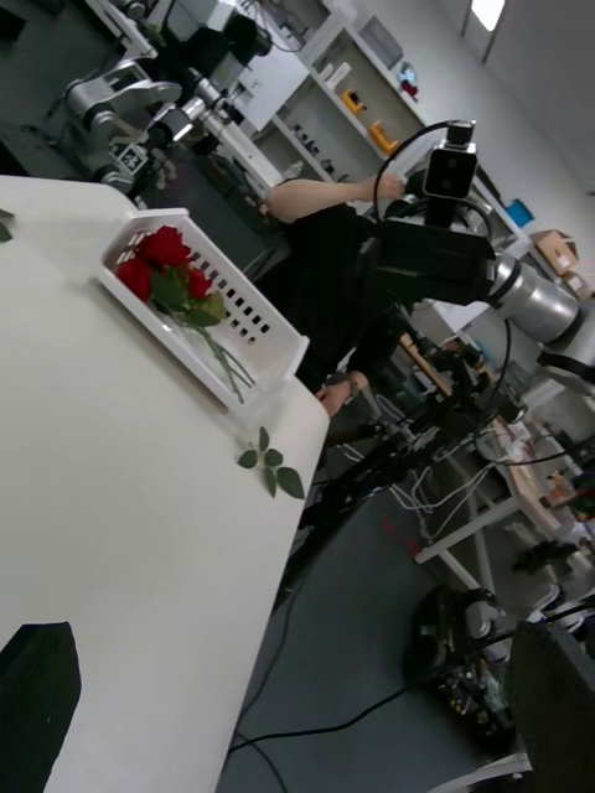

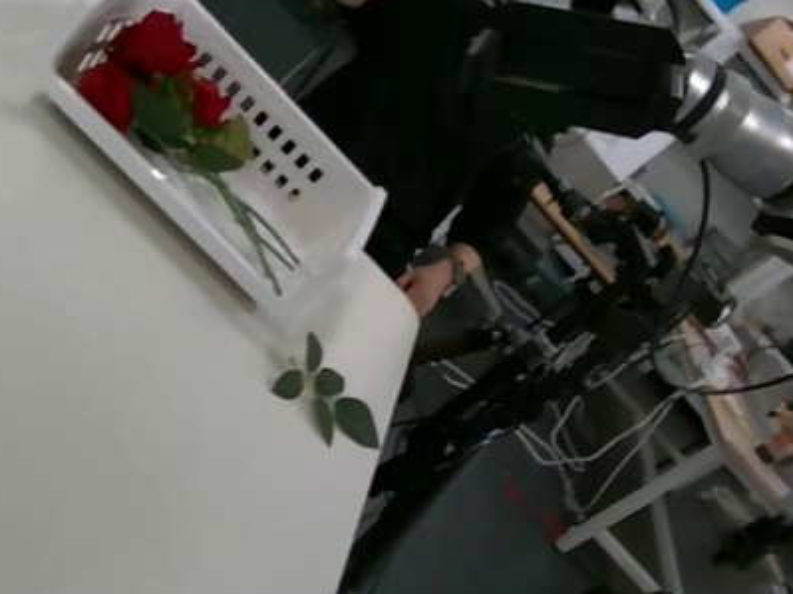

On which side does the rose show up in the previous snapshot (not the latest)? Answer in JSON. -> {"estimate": "left"}
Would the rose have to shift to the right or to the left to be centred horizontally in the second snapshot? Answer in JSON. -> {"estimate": "right"}
